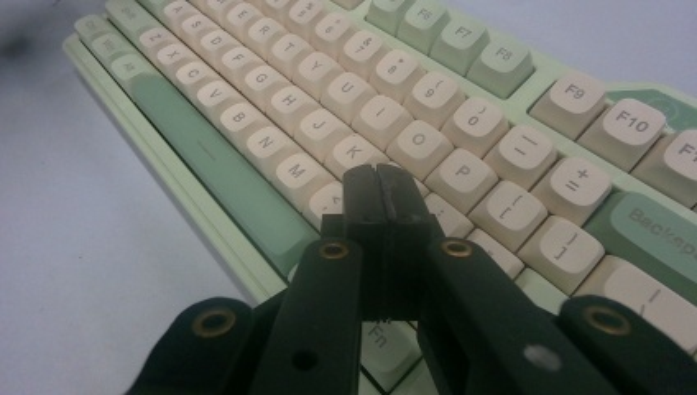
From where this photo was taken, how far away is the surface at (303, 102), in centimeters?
I'd say 14.3 cm.

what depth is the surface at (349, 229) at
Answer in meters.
The camera is 0.079 m from the surface at (349, 229).

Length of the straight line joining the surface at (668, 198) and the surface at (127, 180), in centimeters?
Roughly 21.5 cm in a straight line.

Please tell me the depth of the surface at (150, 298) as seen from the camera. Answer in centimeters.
14.5 cm.

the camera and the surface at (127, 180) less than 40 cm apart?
yes

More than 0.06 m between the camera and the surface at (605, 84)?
yes

